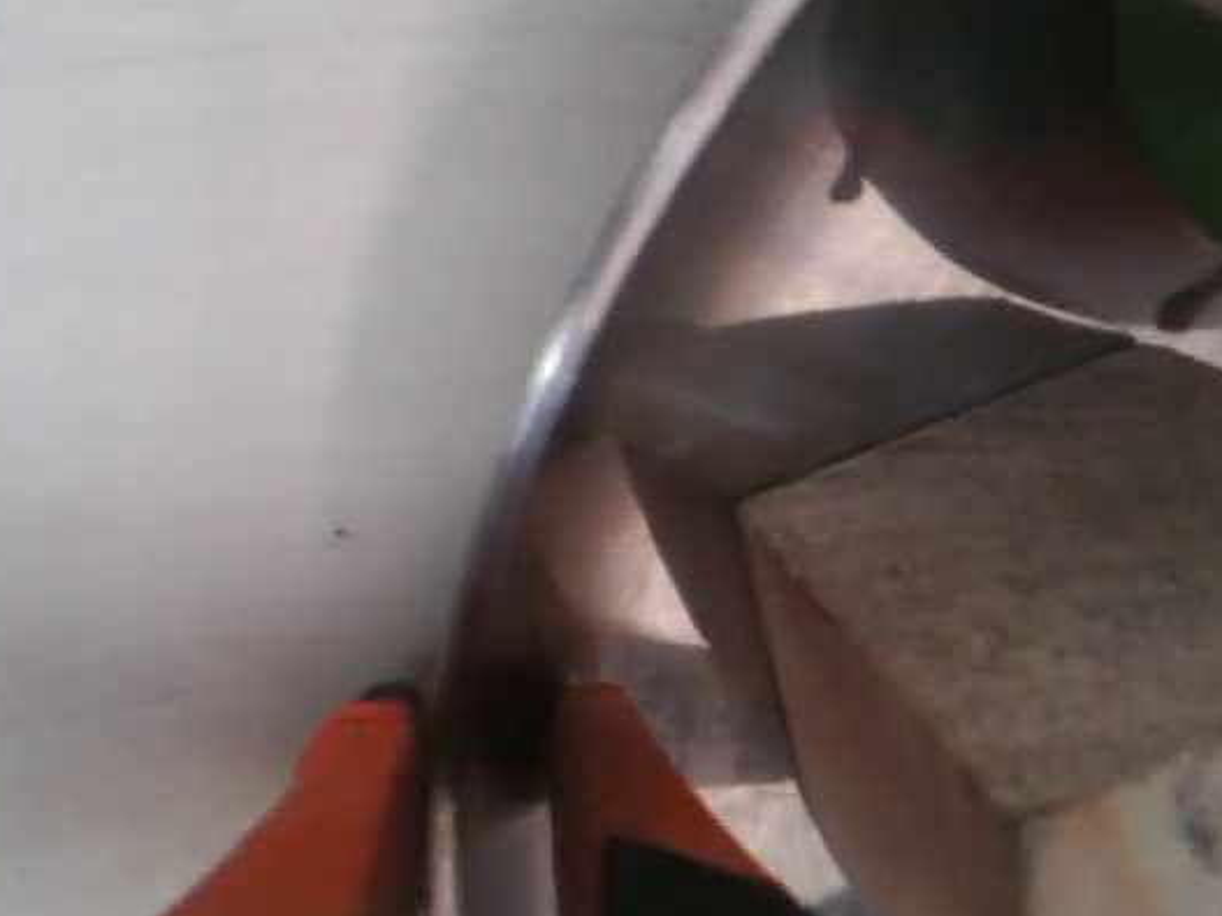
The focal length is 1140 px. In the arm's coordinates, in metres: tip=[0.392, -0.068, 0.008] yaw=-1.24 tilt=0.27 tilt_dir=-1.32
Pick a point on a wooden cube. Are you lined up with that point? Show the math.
Wooden cube: pixel (1000, 587)
Going straight down, the gripper lands at: (500, 767)
Error right in the image ≈ 0.032 m
Error up in the image ≈ 0.032 m
Image right, in the arm's axes = (cos(yaw), sin(yaw)) = (cos(-1.24), sin(-1.24)) = (0.325, -0.946)
Image up, in the arm's axes = (-sin(yaw), cos(yaw)) = (0.946, 0.325)
Move = error right × image right + error up × image up = 0.032 × (0.325, -0.946) + 0.032 × (0.946, 0.325) = (0.041, -0.020) m
New position = tip + move = (0.392, -0.068) + (0.041, -0.020) = (0.433, -0.088) m
Length of the move = √(0.041² + (-0.020)²) = 0.046 m
Lined up (within 0.02 m)? 0.046 ≥ 0.02, so no
